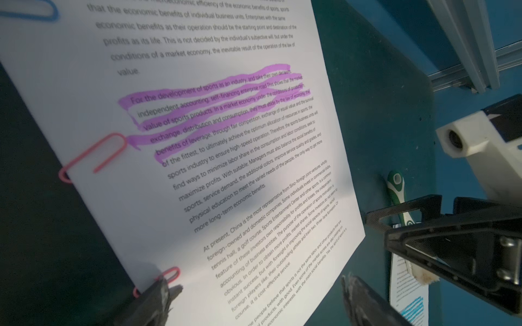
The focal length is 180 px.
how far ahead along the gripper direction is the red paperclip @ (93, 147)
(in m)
0.019
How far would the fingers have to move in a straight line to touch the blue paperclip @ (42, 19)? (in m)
0.145
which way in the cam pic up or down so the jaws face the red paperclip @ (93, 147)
up
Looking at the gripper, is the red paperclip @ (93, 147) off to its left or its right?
left
